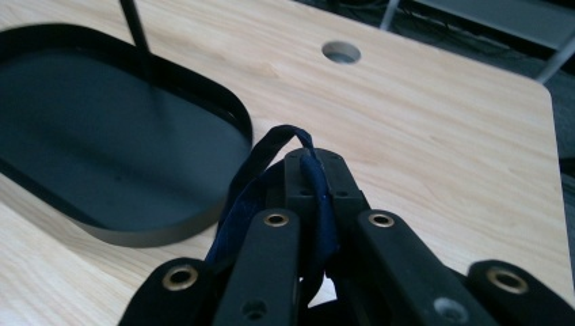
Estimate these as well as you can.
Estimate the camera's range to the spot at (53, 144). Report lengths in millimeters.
246 mm
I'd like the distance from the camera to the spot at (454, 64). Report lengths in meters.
0.374 m
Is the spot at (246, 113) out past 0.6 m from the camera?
Nope
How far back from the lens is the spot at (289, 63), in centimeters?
34.5 cm
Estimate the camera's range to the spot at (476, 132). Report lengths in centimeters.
30.3 cm
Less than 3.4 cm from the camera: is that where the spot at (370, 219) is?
Nope
